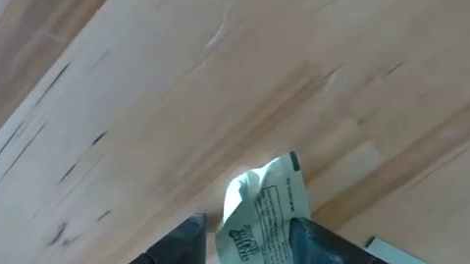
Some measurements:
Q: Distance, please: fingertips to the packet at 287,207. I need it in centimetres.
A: 1.7
